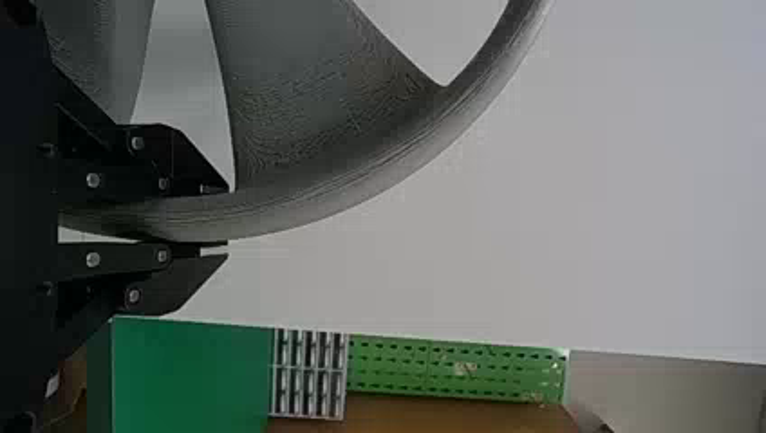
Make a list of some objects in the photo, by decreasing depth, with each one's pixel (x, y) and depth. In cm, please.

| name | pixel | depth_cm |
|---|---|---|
| green perforated panel | [376, 365] | 131.6 |
| metal grid rack | [308, 368] | 114.3 |
| green box | [145, 376] | 48.0 |

